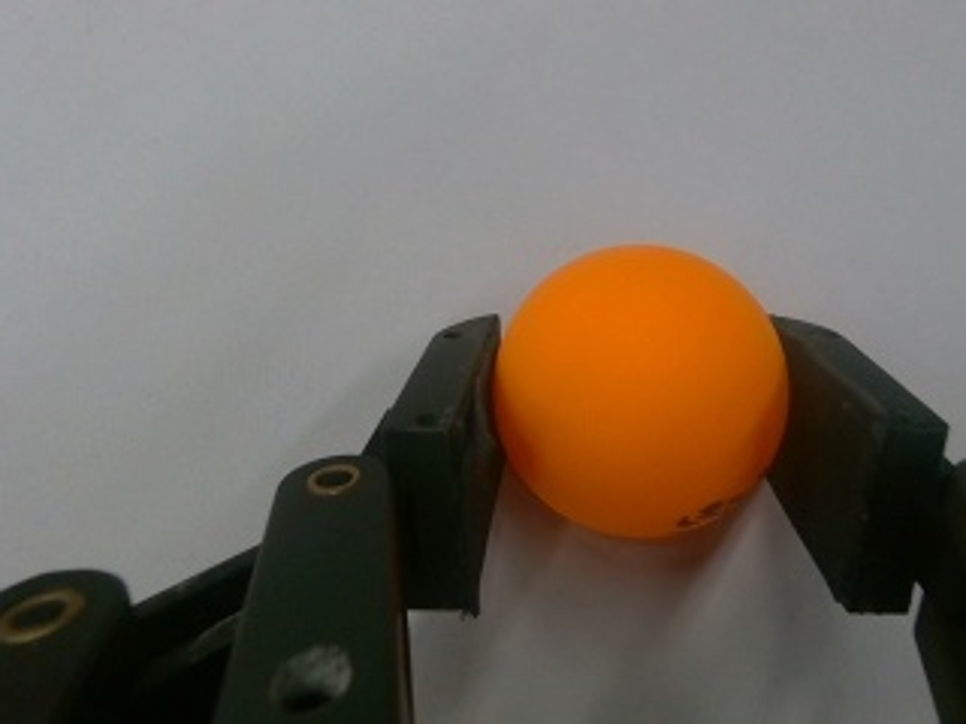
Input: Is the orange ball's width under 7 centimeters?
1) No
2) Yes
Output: 2) Yes
